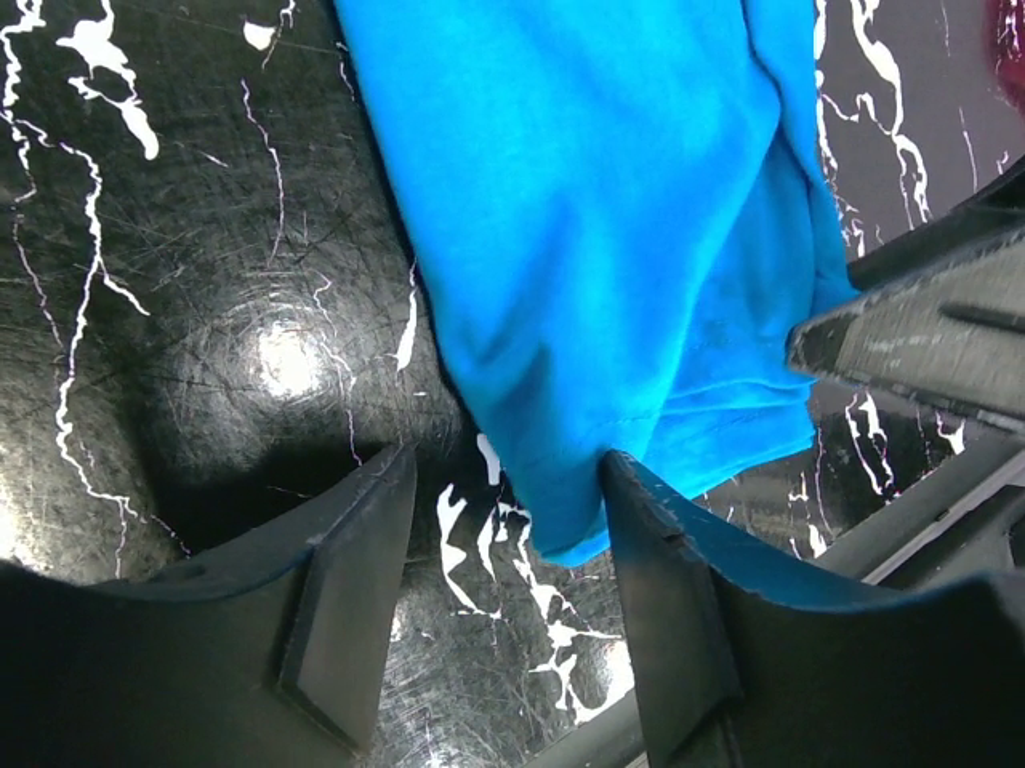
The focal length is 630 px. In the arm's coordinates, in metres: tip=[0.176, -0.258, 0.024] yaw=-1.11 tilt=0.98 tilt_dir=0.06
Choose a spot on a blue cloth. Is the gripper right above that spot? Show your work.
Blue cloth: pixel (617, 208)
Going straight down, the gripper lands at: (477, 463)
Offset right in the image ≈ 0.034 m
Offset up in the image ≈ 0.068 m
Image right, in the arm's axes = (cos(yaw), sin(yaw)) = (cos(-1.11), sin(-1.11)) = (0.445, -0.896)
Image up, in the arm's axes = (-sin(yaw), cos(yaw)) = (0.896, 0.445)
Move = offset right · image right + offset up · image up = 0.034 · (0.445, -0.896) + 0.068 · (0.896, 0.445) = (0.076, 0.000) m
New position = tip + move = (0.176, -0.258) + (0.076, 0.000) = (0.252, -0.258) m
Length of the move = √(0.076² + 0.000²) = 0.076 m
Lined up (within 0.02 m)? 0.076 ≥ 0.02, so no
